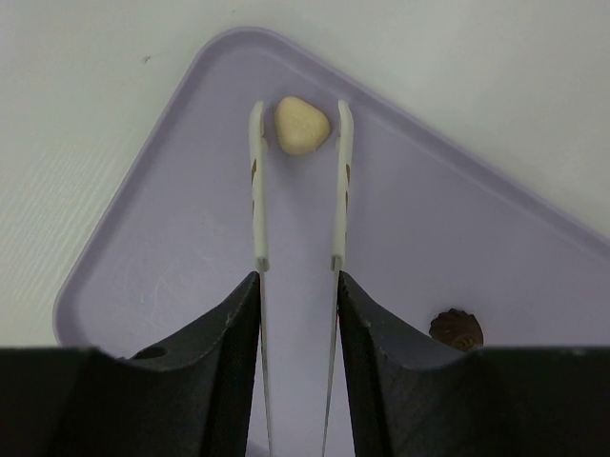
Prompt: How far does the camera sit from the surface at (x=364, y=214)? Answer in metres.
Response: Approximately 0.219 m.

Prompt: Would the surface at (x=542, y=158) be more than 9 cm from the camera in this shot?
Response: Yep

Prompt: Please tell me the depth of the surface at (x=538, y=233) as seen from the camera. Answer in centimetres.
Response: Somewhere near 21.8 cm.

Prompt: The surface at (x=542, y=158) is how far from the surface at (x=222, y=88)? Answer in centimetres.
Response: Around 19.2 cm.

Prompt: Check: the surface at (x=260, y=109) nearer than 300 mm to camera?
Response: Yep

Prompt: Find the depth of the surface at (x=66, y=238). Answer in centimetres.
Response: Depth: 22.3 cm.

